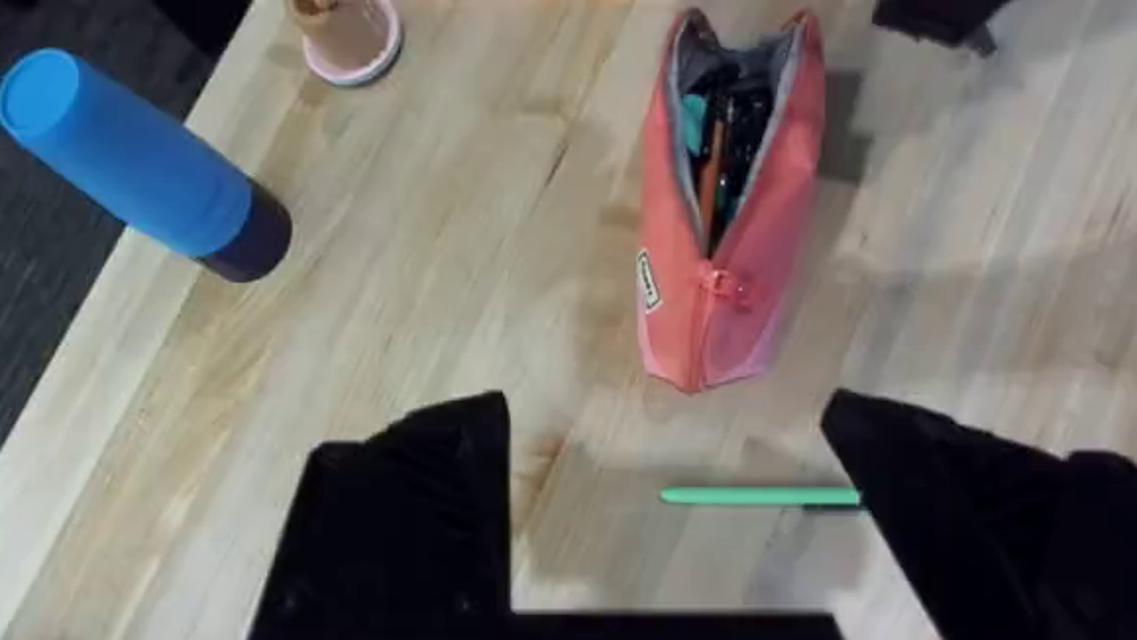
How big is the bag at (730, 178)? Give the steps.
Actual size ≈ 21.9 cm
Opposite edges: (719, 383), (738, 52)
Apparent size = √((738 - 719)² + (383 - 52)²) = 332 px
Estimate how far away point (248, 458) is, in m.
0.521
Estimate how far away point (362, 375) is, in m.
0.516
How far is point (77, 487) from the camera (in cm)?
54.7
